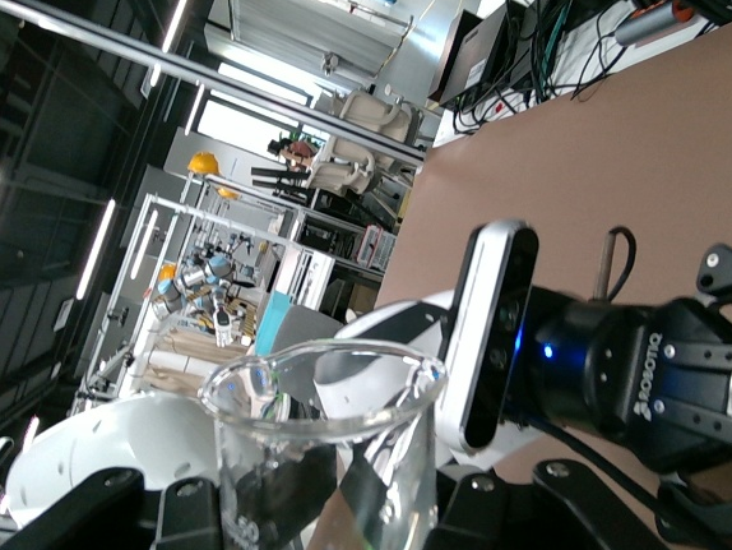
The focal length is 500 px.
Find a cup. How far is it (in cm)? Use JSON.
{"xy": [324, 423], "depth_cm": 9.2}
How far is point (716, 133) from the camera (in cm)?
46.6
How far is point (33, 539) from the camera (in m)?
0.08
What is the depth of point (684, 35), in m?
0.56
